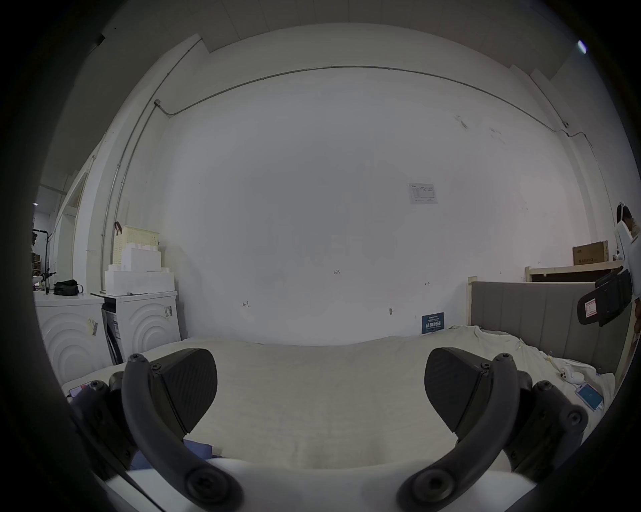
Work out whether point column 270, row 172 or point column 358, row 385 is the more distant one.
point column 270, row 172
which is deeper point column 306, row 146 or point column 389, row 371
point column 306, row 146
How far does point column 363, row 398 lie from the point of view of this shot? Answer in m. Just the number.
0.517
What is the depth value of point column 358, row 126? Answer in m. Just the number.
1.284
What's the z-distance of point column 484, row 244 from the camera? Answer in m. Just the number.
1.116
